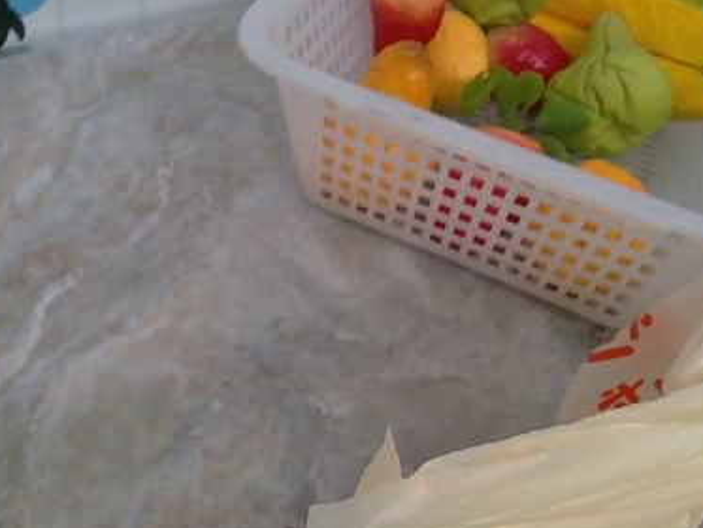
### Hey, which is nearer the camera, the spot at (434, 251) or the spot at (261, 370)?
spot at (261, 370)

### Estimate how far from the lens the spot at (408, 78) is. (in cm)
37.2

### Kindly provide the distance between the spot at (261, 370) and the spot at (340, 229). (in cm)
10.6

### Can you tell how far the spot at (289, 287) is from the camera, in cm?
37.5

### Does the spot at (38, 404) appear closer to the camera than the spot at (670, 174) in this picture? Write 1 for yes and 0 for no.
1

